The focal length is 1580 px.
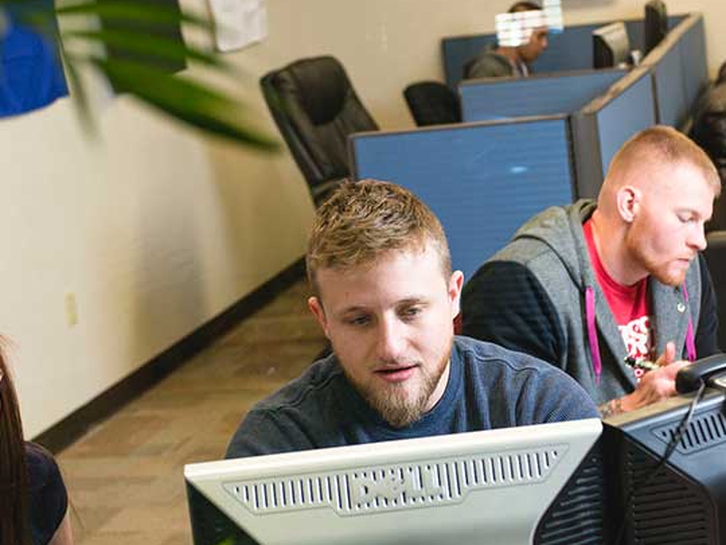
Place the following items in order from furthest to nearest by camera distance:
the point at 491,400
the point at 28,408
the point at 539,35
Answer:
the point at 539,35 > the point at 28,408 > the point at 491,400

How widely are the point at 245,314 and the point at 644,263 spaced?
13.1 feet

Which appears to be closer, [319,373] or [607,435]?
[607,435]

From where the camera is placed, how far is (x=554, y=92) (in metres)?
4.88

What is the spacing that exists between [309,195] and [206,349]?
2.39ft

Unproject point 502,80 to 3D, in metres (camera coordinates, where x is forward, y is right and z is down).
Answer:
(4.88, 0.43, -0.60)

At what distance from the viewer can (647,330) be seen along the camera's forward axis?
9.13 ft

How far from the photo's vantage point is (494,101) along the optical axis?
4.85 meters

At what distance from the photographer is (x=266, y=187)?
6814 millimetres

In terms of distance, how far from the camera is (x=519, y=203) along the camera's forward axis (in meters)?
4.41

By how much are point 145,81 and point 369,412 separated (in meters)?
1.17

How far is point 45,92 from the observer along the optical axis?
5.01 m

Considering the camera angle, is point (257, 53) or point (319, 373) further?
point (257, 53)

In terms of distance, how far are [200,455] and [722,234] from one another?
173 centimetres

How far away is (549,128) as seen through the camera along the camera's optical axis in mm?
4316

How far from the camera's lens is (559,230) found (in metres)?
2.66

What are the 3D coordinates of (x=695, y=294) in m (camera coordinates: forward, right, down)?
(2.87, 0.61, 0.04)

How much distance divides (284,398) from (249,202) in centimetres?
478

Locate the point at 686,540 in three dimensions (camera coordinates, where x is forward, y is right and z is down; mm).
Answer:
(1431, 292, 241)

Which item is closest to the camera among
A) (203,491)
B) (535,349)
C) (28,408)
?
(203,491)

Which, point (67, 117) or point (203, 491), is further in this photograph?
point (67, 117)

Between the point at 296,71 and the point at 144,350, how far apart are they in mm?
1229

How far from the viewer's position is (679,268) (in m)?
2.69
